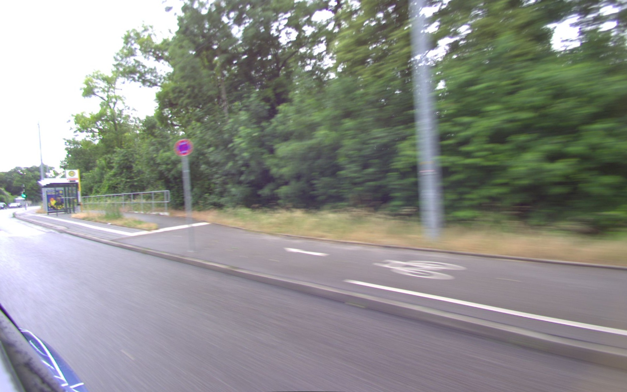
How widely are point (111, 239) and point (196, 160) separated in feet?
25.2

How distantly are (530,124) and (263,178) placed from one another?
1096cm

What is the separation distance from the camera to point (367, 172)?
985cm

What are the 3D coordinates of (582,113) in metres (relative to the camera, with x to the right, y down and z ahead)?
(5.60, -1.62, 6.66)

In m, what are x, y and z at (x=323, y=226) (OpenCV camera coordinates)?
(0.44, 0.91, 9.70)

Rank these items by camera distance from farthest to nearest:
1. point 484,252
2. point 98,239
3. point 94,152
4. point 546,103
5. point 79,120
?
point 94,152 > point 79,120 > point 98,239 > point 546,103 > point 484,252

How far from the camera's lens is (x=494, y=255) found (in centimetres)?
605

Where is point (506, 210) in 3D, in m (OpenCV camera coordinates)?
(4.87, 0.38, 8.03)

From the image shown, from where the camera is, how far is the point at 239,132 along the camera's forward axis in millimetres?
15449

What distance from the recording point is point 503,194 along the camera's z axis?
7805mm

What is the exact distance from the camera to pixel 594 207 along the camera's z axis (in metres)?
6.83

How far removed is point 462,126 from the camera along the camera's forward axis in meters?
8.35

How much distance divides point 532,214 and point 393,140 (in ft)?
14.1

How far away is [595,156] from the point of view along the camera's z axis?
7.50m

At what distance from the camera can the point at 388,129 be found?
951cm

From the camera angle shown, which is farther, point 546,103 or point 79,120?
point 79,120

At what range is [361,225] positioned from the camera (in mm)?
8949

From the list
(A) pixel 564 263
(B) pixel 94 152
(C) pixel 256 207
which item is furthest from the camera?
(B) pixel 94 152

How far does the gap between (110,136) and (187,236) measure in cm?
3762

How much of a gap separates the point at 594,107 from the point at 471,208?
3093mm

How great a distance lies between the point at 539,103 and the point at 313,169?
778 cm

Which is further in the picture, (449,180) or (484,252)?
(449,180)
